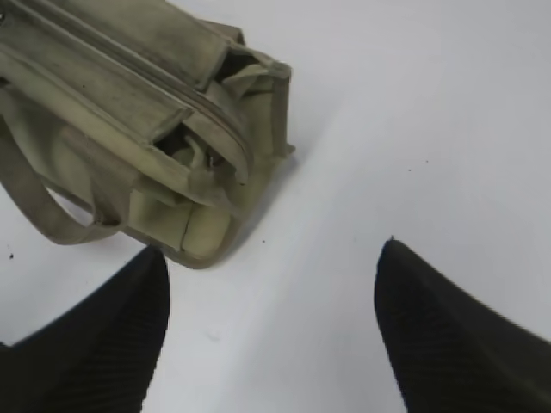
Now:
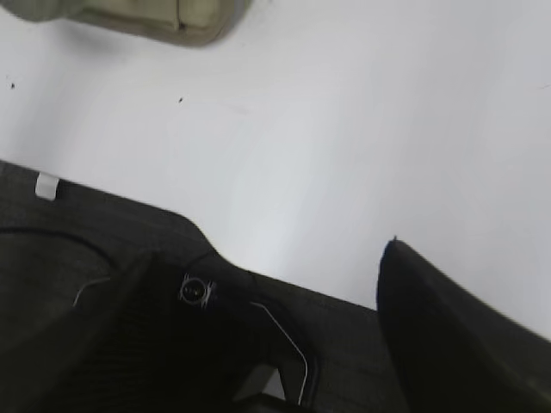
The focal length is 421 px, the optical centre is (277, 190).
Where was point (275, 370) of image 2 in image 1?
out of view
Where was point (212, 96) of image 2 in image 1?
[192, 317]
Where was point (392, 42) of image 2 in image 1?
[361, 308]
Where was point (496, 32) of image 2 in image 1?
hidden
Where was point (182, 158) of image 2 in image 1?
hidden
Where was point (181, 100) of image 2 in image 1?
hidden
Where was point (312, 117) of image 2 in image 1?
[278, 362]
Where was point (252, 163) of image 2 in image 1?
[213, 397]
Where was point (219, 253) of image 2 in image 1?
out of view
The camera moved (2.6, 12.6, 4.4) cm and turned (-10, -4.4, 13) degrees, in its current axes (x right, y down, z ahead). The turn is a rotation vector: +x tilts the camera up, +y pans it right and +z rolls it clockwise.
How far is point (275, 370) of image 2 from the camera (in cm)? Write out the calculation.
In image 1: out of view, so can't triangulate
Depth by eye ≈ 94.4 cm
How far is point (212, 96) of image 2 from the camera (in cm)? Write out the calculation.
In image 1: (192, 317)
Lens distortion: small
With the camera's turn undone = (192, 317) rotated by (10, 4.4, -13) degrees = (249, 251)
Parallax in y = 251 - 96 = 155 px
Pixels from centre = 251 - 190 = 61 px
Depth = (focal length * move down - pixels from centre * move ahead) / parallax = (421 * 12.6 - 61 * 4.4) / 155 = (5304.6 - 268.4) / 155 = 5036.2 / 155 = 32.5 cm
